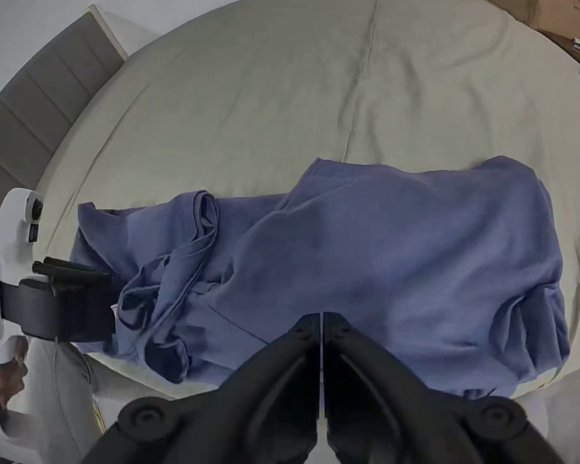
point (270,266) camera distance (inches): 6.7
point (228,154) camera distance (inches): 9.9
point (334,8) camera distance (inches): 15.0
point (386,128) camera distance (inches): 8.1
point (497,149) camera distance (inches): 6.4
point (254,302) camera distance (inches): 6.6
